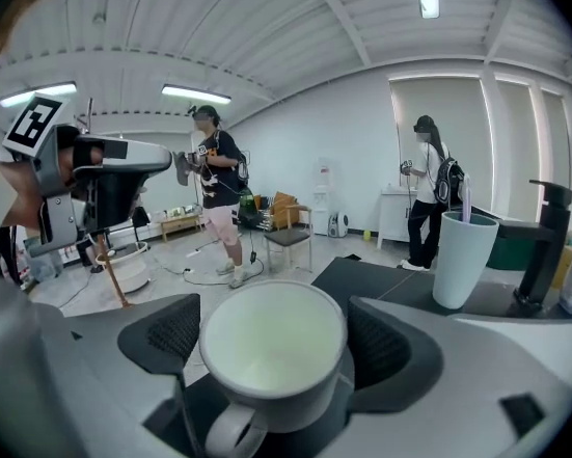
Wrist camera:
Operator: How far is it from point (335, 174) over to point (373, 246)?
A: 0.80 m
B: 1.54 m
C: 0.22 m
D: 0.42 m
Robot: B
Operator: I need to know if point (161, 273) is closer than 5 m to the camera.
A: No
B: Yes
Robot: B
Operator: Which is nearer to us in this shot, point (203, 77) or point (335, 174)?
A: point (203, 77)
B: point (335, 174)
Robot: A
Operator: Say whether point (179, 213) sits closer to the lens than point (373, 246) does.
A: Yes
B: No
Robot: B
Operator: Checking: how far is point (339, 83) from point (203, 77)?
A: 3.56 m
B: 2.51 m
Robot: B
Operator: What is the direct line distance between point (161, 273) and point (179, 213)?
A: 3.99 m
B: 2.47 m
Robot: B
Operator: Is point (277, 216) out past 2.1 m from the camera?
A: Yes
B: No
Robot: A
